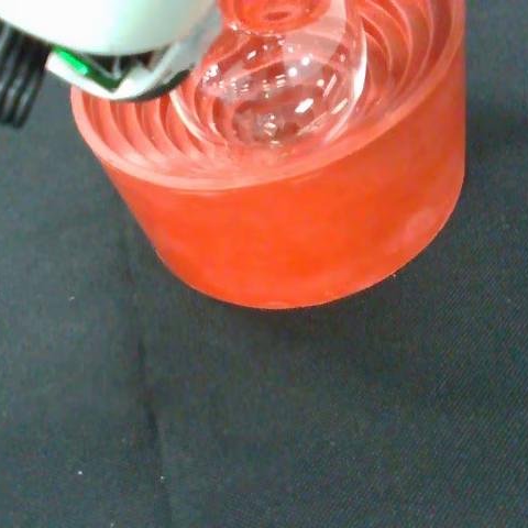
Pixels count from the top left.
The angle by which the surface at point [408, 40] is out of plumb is 45 degrees.
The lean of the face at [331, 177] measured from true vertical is 0 degrees.
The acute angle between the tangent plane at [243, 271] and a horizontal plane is 90 degrees.
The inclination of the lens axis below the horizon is 53 degrees.
